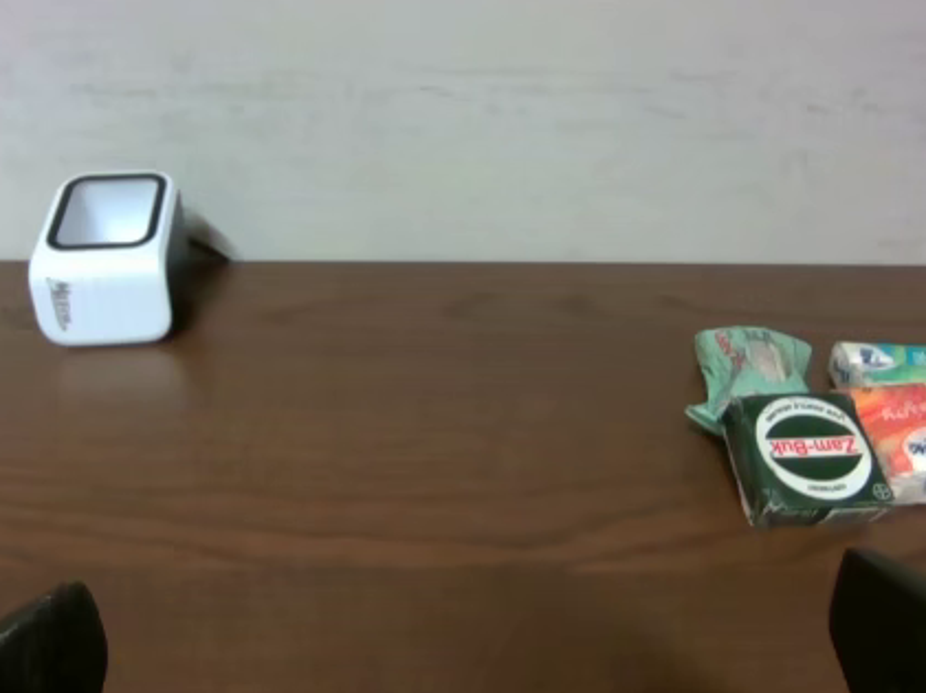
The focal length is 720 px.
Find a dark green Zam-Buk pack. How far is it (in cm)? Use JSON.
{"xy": [810, 476], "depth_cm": 33.5}
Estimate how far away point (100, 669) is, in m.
0.09
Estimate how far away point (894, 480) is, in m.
0.35
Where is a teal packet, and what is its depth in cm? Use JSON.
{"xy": [755, 359], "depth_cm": 41.7}
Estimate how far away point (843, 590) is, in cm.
8.8
